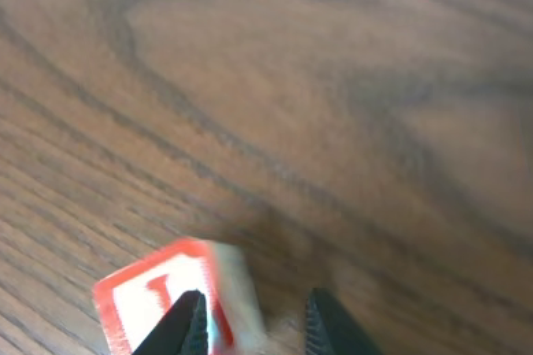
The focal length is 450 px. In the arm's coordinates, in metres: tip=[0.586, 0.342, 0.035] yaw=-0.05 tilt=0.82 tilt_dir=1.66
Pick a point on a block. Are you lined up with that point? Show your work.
Block: at (196, 265)
Going straight down, the gripper lands at: (269, 326)
Offset right in the image: about -0.020 m
Offset up in the image: about 0.016 m
Image right, in the arm's axes = (cos(yaw), sin(yaw)) = (cos(-0.05), sin(-0.05)) = (0.999, -0.050)
Image up, in the arm's axes = (-sin(yaw), cos(yaw)) = (0.050, 0.999)
Move = offset right * image right + offset up * image up = -0.020 * (0.999, -0.050) + 0.016 * (0.050, 0.999) = (-0.019, 0.017) m
Goal = tip + move = (0.586, 0.342) + (-0.019, 0.017) = (0.567, 0.359) m
Length of the move = sqrt((-0.019)^2 + 0.017^2) = 0.025 m
Lined up (within 0.02 m)? 0.025 >= 0.02, so no
